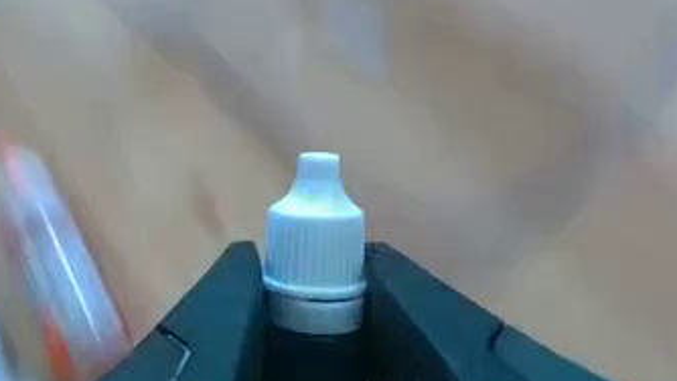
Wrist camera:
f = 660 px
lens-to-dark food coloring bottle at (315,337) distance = 91 millimetres
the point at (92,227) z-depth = 310 millimetres
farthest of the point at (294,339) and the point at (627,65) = the point at (627,65)
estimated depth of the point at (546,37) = 298 millimetres
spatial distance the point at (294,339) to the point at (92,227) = 247 millimetres
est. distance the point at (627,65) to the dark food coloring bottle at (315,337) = 243 millimetres
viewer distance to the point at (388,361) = 89 millimetres
